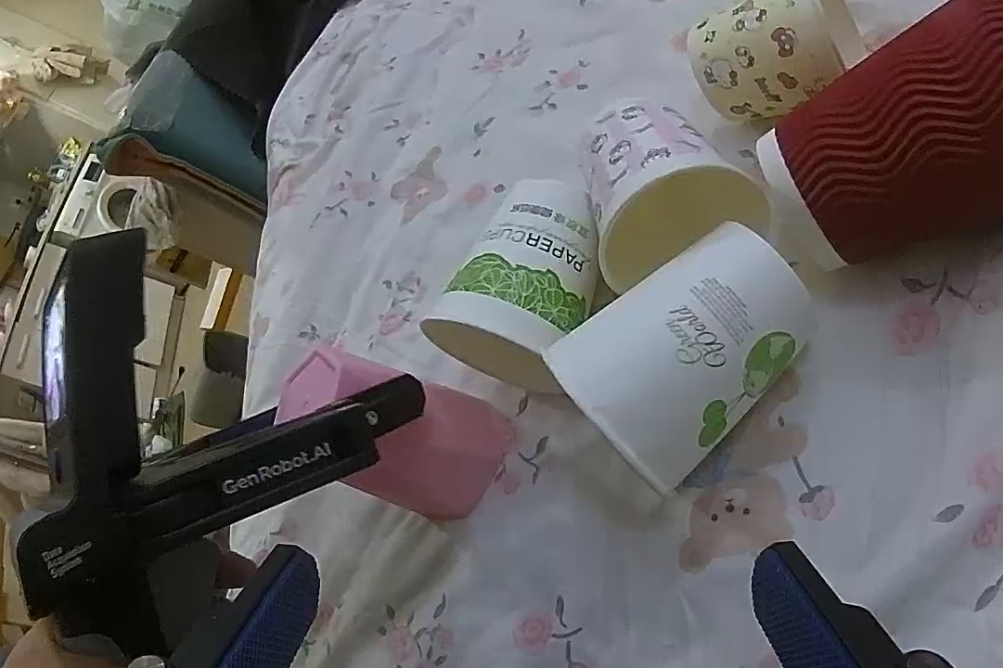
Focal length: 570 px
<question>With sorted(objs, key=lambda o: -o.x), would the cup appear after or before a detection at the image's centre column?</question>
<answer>before</answer>
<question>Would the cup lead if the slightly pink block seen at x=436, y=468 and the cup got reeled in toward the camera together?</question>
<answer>yes</answer>
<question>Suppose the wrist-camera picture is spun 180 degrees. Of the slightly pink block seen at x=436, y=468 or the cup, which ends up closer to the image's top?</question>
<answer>the slightly pink block</answer>
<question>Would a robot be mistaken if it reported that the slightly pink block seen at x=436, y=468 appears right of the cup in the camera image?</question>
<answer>yes</answer>
